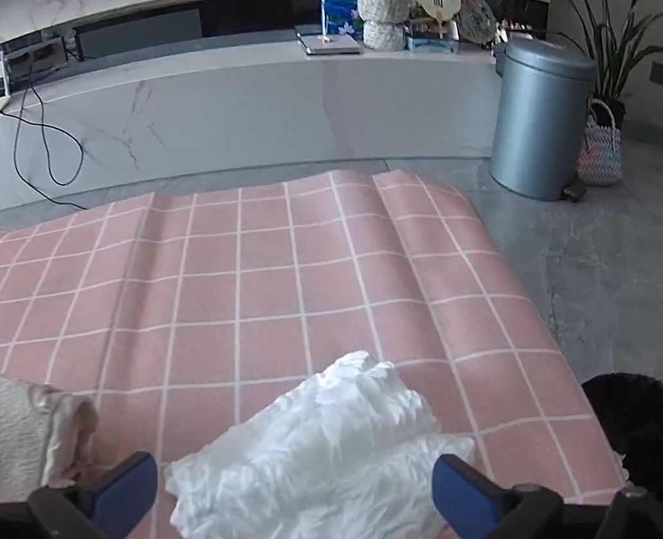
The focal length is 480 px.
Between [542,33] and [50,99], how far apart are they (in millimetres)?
1526

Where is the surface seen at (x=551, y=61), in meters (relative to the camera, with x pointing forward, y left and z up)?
(1.014, -0.534, 0.521)

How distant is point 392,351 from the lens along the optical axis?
0.845 feet

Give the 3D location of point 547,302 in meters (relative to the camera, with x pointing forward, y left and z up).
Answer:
(0.930, -0.448, -0.056)

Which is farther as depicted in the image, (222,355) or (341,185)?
(341,185)

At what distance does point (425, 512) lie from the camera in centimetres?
15.8

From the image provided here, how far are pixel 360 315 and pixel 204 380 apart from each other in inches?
3.79

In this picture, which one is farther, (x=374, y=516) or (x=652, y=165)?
(x=652, y=165)

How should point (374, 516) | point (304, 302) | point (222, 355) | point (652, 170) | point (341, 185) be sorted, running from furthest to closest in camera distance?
point (652, 170) > point (341, 185) > point (304, 302) > point (222, 355) > point (374, 516)

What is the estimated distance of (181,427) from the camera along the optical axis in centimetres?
22.0

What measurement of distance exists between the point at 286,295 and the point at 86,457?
15.1cm

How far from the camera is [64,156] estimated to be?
120.5 centimetres

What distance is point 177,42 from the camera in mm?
1326

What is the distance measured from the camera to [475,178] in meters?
1.307

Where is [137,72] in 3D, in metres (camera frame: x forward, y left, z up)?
(1.202, 0.524, 0.573)

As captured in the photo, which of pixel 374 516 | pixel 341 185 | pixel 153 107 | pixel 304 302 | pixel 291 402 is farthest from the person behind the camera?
pixel 153 107

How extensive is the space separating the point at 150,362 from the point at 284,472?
0.123m

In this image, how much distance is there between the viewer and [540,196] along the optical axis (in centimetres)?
123.6

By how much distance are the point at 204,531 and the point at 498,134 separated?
130.9 cm

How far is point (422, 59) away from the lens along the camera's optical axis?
1208 mm

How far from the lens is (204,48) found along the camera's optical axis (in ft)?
4.397

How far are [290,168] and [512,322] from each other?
112.3cm

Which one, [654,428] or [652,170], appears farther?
[652,170]
